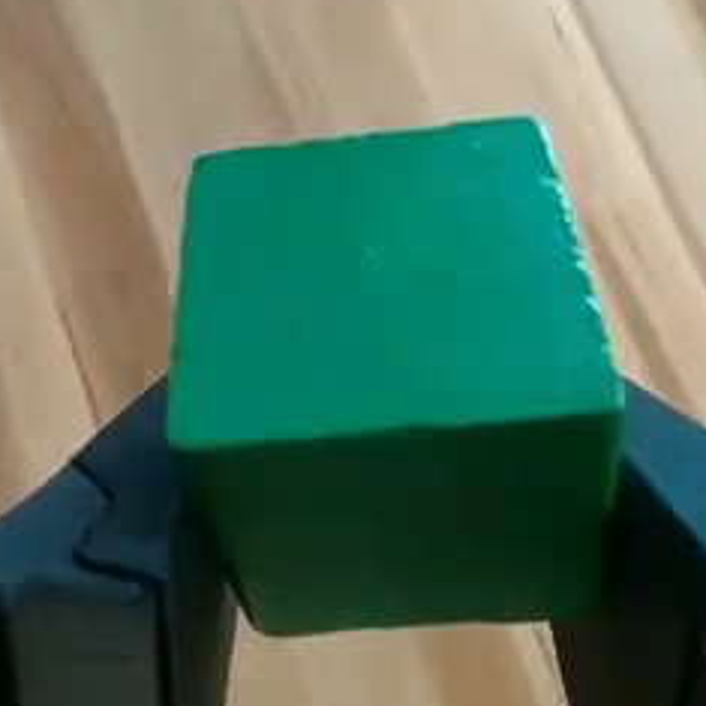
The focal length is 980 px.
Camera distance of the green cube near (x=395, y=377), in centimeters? It's about 6.7 cm away.
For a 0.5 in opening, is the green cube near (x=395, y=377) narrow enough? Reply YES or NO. NO
